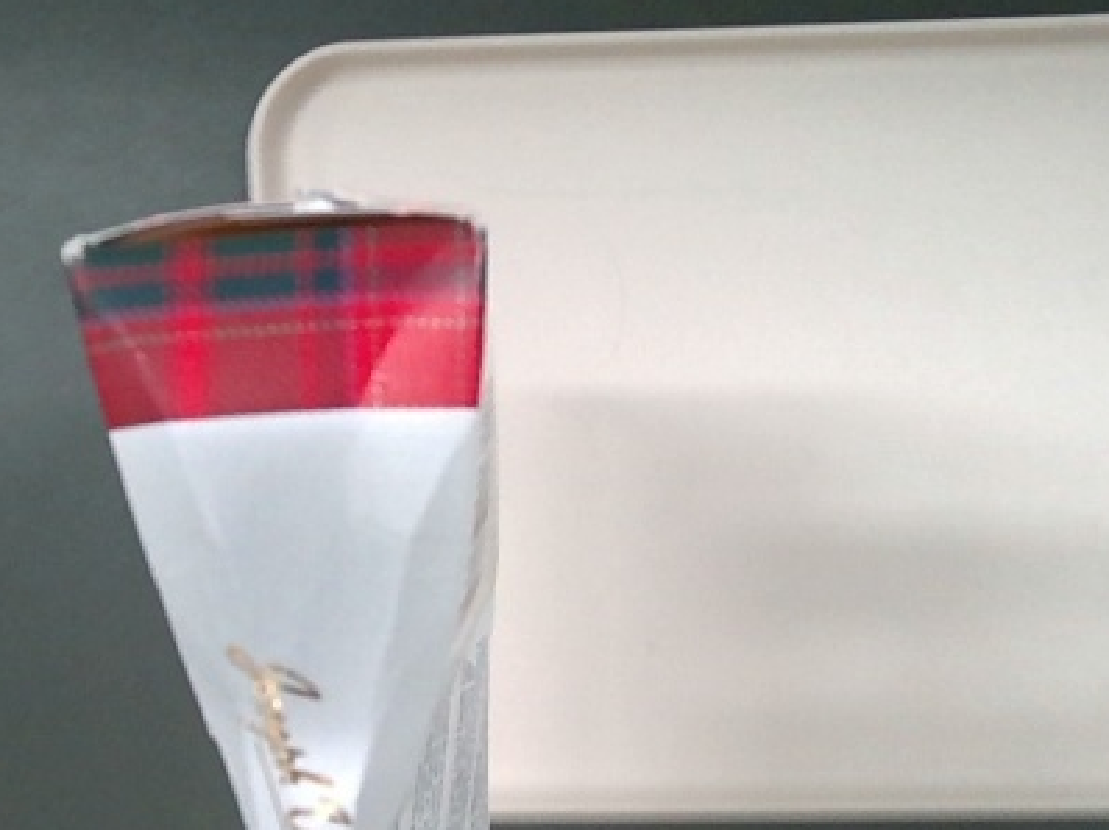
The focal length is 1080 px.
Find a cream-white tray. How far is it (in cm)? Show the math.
Position in the image: (879, 408)
Edges: (785, 28), (792, 816)
Size in pixels = sqrt((792 - 785)^2 + (816 - 28)^2) = 788 px
Real size: about 26.7 cm
Distance = focal length * real size / size in pixels = 1080 * 26.7 / 788 = 36.6 cm
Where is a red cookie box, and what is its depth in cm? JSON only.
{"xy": [307, 603], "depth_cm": 12.1}
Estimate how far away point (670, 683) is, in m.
0.38
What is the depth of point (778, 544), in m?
0.37
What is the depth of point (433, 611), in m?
0.12
